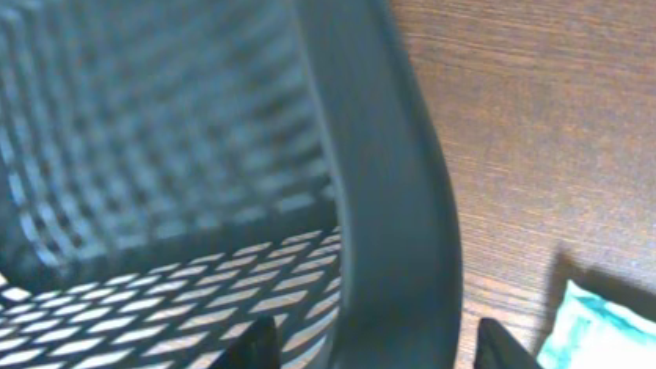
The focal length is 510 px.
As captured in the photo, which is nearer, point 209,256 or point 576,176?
point 576,176

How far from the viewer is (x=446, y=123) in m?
0.345

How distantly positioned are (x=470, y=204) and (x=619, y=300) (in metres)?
0.115

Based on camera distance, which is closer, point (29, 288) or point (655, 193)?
point (655, 193)

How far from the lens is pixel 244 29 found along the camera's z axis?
1.177 ft

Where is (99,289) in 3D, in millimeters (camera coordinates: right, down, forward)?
(-164, 76, 392)

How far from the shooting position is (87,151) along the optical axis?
1.378 feet

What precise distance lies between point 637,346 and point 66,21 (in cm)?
46.3

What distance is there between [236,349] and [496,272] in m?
0.297

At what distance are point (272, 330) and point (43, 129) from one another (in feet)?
1.348

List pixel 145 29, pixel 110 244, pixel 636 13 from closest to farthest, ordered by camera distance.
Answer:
pixel 636 13
pixel 145 29
pixel 110 244

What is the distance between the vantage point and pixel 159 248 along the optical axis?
0.408 m

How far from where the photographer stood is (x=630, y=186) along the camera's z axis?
0.310 metres

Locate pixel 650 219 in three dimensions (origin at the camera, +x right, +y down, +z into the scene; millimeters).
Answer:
(208, 23, 309)

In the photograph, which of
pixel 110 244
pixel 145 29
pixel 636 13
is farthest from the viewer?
pixel 110 244

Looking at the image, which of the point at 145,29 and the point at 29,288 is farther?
the point at 29,288

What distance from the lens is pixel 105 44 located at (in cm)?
39.9

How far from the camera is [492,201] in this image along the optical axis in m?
0.341

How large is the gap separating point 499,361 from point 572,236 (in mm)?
287

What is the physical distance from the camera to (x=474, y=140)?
1.116 feet

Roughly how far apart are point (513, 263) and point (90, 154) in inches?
13.10

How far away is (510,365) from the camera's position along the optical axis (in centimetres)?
7.2

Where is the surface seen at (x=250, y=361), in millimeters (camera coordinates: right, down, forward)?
(-11, 26, 78)
